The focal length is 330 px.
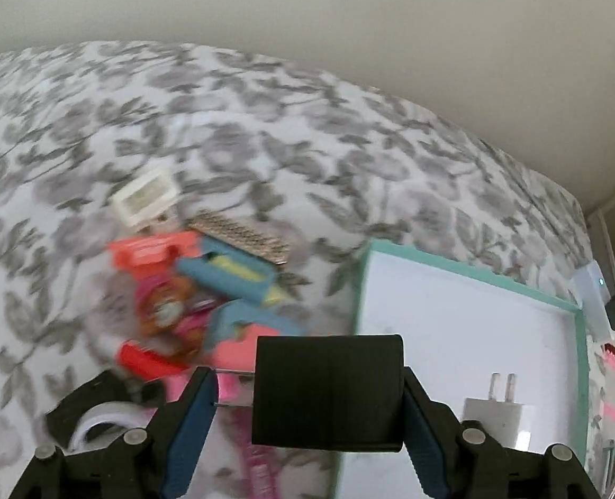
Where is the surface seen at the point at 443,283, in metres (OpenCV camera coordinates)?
(0.124, 0.029, 0.279)

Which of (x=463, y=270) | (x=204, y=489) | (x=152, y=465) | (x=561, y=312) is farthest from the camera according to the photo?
(x=561, y=312)

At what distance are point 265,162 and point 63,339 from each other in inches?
9.32

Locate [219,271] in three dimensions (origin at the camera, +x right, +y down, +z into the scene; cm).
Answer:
(-6.1, 1.5, 22.3)

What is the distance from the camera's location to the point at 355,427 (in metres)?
0.092

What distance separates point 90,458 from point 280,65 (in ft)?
1.487

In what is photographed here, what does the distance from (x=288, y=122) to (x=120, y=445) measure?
0.334m

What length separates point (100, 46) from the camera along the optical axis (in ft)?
1.230

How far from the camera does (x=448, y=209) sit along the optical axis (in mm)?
315

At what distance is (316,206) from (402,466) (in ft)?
0.751

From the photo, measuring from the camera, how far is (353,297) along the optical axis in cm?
25.9

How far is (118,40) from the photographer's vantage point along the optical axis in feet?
1.266

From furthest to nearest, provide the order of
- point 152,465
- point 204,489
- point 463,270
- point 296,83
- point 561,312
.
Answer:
point 296,83, point 561,312, point 463,270, point 204,489, point 152,465

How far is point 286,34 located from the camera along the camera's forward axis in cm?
39.2

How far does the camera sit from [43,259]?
215mm

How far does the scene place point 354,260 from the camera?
27.5cm

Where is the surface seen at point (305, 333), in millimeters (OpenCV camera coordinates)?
(-1, 63, 237)

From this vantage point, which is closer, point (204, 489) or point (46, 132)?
point (204, 489)

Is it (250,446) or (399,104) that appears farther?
(399,104)

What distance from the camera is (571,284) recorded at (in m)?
0.337

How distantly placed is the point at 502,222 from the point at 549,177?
0.259 meters

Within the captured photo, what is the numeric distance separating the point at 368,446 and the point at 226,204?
22.7 cm
